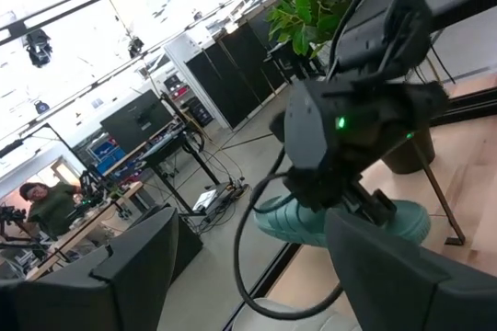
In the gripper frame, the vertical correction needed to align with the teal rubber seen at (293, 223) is 0.161 m down.
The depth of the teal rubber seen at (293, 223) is 0.418 m.
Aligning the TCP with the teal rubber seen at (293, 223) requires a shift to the right.
